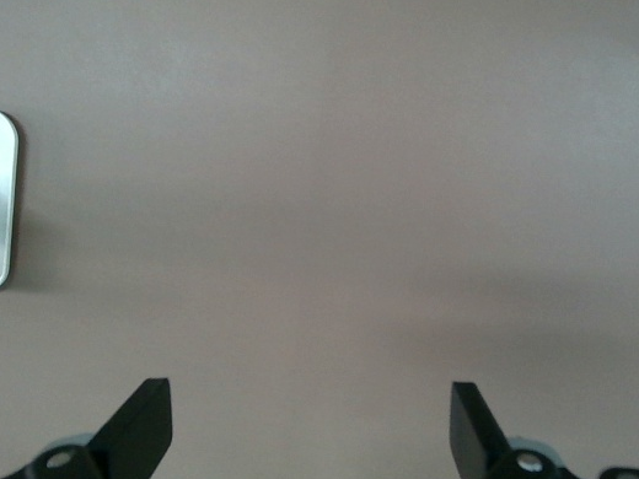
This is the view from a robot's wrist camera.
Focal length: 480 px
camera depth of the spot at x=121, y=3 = 53.0 cm
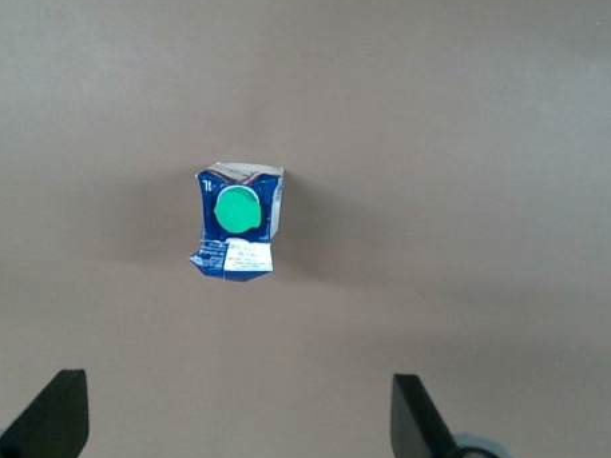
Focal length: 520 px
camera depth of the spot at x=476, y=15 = 54.4 cm
